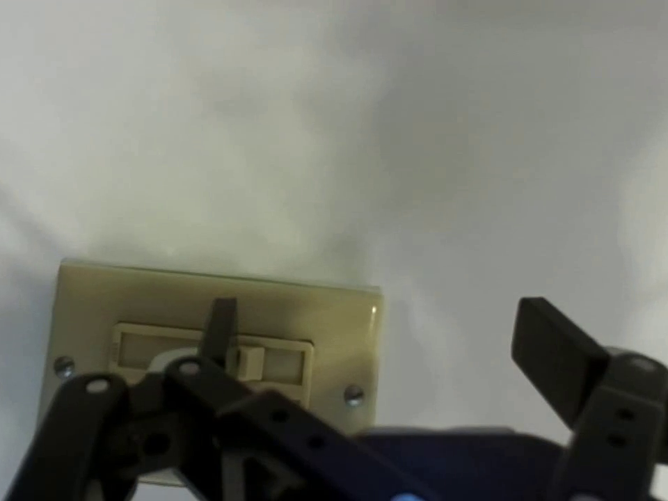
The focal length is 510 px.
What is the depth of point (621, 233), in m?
0.213
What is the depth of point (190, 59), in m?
0.215
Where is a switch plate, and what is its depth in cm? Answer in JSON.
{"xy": [342, 316], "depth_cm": 17.6}
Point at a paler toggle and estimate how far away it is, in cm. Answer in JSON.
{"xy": [251, 363], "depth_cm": 17.2}
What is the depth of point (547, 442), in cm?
9.5
